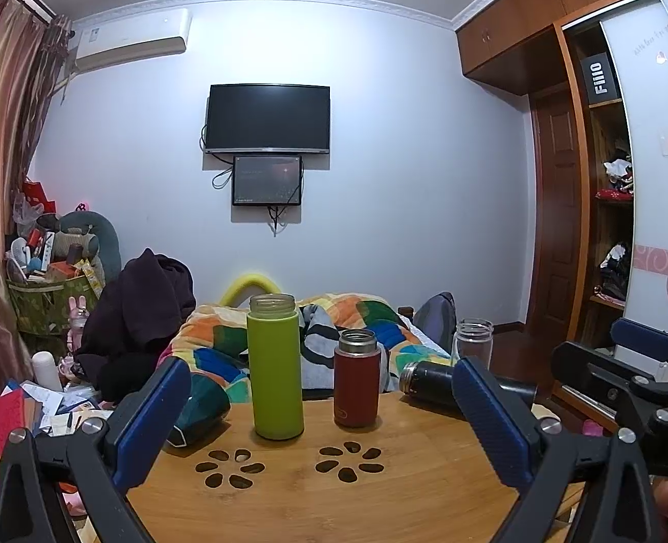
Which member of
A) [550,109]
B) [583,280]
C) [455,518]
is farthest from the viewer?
[550,109]

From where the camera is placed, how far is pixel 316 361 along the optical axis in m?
0.648

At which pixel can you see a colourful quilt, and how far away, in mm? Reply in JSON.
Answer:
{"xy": [353, 317], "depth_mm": 1093}

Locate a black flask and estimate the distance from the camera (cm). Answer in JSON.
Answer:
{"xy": [435, 379], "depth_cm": 42.5}

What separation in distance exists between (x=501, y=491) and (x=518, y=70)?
2.501 metres

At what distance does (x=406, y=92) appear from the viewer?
6.244 ft

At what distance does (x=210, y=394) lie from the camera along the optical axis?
0.354 meters

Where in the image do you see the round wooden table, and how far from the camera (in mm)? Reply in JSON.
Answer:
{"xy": [323, 512], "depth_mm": 232}

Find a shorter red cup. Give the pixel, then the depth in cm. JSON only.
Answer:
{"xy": [357, 379], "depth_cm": 37.9}

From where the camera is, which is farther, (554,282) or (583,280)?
(554,282)

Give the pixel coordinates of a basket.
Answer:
[46,297]

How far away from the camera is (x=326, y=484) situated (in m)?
0.274

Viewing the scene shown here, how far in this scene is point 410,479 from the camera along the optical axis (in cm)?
27.7

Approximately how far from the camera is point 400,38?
1.825 metres

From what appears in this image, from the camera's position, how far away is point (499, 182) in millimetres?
2181

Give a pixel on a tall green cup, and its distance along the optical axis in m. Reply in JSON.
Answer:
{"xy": [274, 367], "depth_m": 0.350}

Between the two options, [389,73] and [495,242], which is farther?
[495,242]

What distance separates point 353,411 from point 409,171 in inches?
74.35

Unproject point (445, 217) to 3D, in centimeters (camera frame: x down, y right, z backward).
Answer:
(-37.8, 78.8, -210.9)

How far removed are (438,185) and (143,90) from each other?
2.117 metres

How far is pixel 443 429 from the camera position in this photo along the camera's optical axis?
372mm

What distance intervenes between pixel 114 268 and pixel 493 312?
276.2 cm

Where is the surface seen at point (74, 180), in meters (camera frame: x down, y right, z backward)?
(-0.604, -1.708, -1.490)
